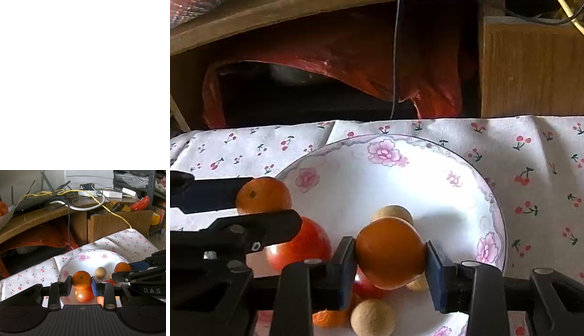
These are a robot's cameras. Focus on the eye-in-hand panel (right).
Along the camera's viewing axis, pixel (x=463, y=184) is 227 mm out.
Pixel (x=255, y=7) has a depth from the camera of 285 mm.
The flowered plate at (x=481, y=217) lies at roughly 207 mm from the camera.
